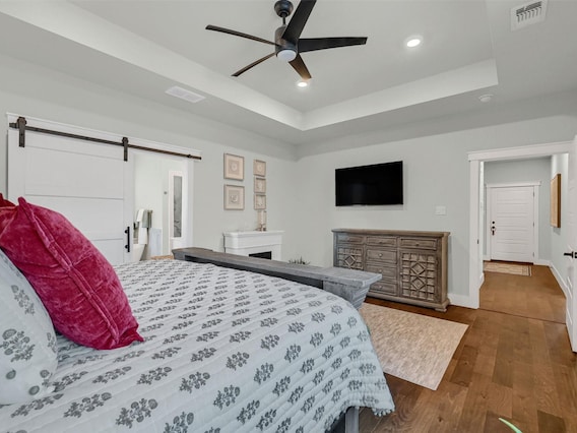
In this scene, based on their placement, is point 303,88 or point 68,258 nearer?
point 68,258

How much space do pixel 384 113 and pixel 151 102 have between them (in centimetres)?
303

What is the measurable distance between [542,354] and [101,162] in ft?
15.4

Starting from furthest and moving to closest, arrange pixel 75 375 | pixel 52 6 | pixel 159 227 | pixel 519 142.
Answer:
pixel 159 227
pixel 519 142
pixel 52 6
pixel 75 375

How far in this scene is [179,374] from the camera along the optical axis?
79 centimetres

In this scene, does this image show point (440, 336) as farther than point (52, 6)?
Yes

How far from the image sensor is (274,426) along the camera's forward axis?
3.07ft

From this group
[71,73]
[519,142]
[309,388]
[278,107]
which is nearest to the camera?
[309,388]

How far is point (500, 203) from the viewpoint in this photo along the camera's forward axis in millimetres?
7485

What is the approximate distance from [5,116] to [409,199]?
188 inches

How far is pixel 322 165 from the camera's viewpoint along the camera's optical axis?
5335 mm

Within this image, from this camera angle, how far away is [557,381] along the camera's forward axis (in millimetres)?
2149

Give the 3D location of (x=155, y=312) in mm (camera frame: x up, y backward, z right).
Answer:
(-411, -1233, -568)

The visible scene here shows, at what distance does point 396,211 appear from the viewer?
4.47 m

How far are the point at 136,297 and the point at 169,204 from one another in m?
5.12

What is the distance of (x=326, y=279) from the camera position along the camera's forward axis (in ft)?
5.32

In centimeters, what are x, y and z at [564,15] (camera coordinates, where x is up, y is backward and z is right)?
(137, -199, 188)

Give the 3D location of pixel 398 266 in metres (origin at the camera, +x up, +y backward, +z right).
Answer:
(-0.69, -4.01, 1.52)

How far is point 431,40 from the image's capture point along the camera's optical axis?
2.84 metres

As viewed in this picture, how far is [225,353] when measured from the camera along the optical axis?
908 millimetres

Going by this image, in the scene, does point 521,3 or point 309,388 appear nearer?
point 309,388

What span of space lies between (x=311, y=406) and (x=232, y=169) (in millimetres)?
3820

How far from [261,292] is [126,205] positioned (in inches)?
102
